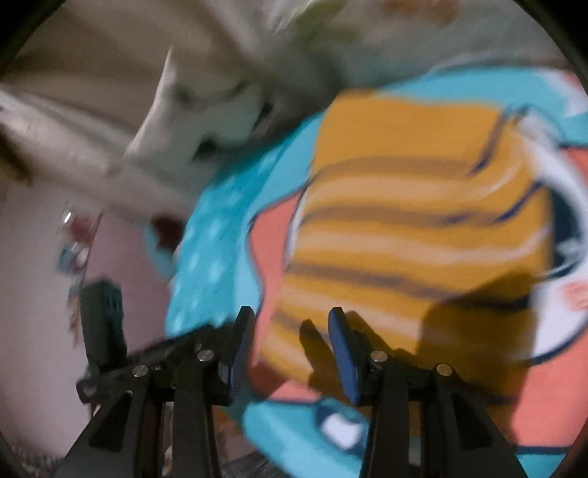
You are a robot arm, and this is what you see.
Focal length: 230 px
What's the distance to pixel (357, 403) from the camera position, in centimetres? 6.3
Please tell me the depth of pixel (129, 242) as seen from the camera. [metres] 1.349
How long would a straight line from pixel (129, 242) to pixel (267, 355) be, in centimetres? 166.7
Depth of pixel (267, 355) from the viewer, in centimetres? 15.3
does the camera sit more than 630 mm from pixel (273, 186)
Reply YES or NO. NO
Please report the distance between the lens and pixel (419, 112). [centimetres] 13.1
